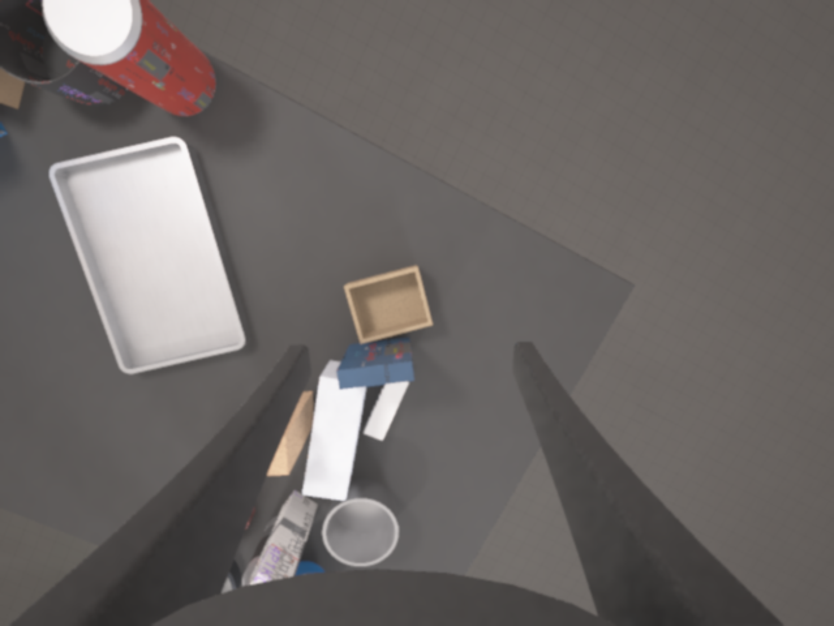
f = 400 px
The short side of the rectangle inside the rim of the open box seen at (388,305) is 0.05 m.
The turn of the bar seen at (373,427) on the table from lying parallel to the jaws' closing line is 65°.
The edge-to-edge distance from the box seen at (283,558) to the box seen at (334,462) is 0.04 m.
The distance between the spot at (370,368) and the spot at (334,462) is 0.12 m.
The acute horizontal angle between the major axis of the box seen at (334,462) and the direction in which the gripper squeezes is 79°.
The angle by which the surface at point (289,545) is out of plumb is 0°.
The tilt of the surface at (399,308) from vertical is 90°.
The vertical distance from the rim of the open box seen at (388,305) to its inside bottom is 0.03 m.
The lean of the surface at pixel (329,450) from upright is 90°.
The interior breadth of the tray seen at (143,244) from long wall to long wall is 0.13 m.
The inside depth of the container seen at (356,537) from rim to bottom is 0.04 m.
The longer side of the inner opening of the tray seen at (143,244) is 0.21 m.
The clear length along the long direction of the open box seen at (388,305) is 0.07 m.
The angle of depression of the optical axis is 80°.
